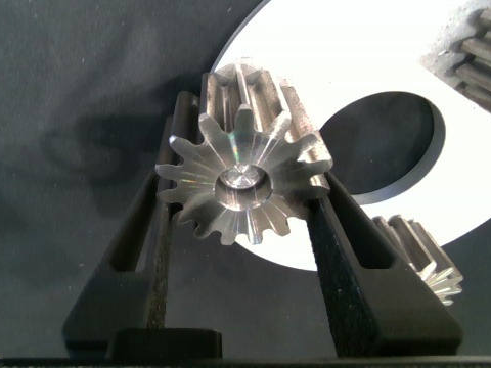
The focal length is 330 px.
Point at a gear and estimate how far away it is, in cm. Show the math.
Pixel: (247, 177)
Edges: (206, 236), (294, 89)
Apparent span = sqrt((294 - 206)^2 + (236 - 89)^2) = 171 px
True span: about 5.3 cm
Depth = focal length * true span / apparent span = 330 * 5.3 / 171 = 10.2 cm
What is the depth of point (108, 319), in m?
0.07
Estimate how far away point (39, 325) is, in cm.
21.2
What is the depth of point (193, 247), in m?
0.17
